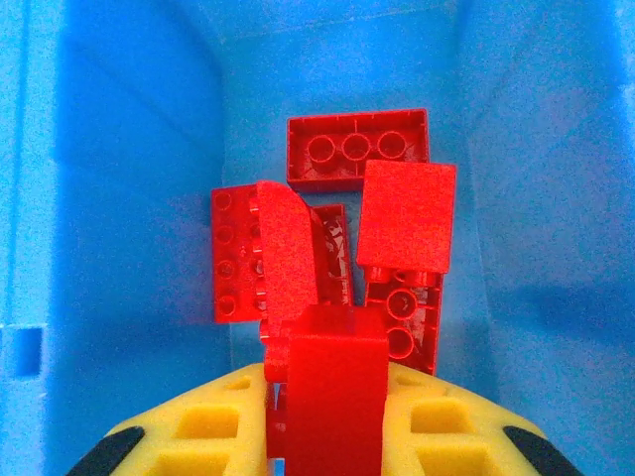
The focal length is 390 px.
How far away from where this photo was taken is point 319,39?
0.21 metres

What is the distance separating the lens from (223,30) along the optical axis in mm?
203

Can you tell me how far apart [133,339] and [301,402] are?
2.86 inches

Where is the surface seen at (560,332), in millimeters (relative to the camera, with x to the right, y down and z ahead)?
(69, 27, 110)

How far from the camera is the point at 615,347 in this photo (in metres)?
0.09

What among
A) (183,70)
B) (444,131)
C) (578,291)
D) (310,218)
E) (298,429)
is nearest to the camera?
(298,429)

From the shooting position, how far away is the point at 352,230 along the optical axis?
18.5cm

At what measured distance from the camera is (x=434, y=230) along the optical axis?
0.13 metres

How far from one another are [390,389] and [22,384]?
0.275 ft

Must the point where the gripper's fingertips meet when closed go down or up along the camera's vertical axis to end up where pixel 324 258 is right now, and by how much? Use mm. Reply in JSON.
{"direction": "up", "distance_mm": 28}

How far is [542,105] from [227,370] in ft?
0.55

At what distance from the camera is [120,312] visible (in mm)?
117

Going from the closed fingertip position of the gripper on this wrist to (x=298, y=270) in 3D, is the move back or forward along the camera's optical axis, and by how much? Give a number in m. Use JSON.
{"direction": "forward", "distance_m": 0.043}

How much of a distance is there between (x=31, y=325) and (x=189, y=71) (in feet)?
0.41

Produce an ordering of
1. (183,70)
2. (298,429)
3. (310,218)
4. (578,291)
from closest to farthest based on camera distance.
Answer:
(298,429)
(578,291)
(310,218)
(183,70)

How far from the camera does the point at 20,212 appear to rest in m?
0.10

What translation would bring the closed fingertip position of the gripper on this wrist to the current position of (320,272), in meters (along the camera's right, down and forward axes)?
(0.000, -0.023, 0.049)

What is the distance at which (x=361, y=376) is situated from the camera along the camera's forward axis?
0.07 metres

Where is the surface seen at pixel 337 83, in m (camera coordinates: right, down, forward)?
(0.010, -0.082, 0.204)

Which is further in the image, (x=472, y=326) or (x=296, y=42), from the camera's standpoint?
(x=296, y=42)

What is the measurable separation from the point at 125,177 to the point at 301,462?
3.93 inches

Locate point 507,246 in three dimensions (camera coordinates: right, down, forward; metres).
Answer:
(0.072, 0.003, 0.148)

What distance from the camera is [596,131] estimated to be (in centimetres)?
8.9

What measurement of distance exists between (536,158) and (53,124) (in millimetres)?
138

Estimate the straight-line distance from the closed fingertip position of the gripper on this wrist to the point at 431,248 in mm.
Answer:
62

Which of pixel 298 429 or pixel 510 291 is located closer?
pixel 298 429

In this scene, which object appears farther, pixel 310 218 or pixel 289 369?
pixel 310 218
